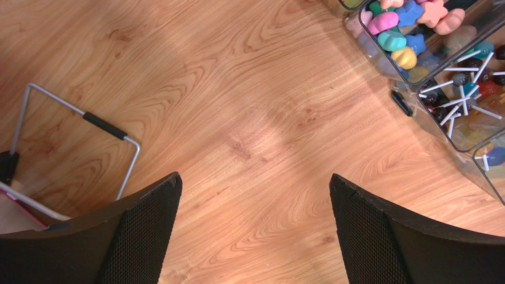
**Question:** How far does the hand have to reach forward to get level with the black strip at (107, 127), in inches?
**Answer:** About 5.1 inches, forward only.

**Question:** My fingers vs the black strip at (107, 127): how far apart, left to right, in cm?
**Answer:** Probably 18.0 centimeters to the left.

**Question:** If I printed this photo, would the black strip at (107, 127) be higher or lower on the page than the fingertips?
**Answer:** The black strip at (107, 127) is higher in the photo.

